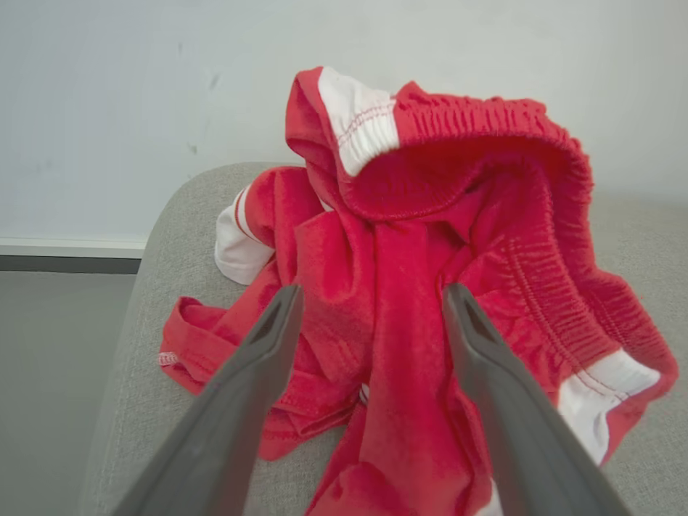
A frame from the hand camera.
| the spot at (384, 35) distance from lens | 0.40 metres |
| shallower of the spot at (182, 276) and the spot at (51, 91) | the spot at (182, 276) |
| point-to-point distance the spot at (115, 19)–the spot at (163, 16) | 0.05 metres |
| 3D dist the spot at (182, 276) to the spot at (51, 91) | 0.35 metres |
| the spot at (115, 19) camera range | 0.39 metres |
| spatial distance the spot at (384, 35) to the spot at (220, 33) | 0.17 metres |
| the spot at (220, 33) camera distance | 0.40 metres |
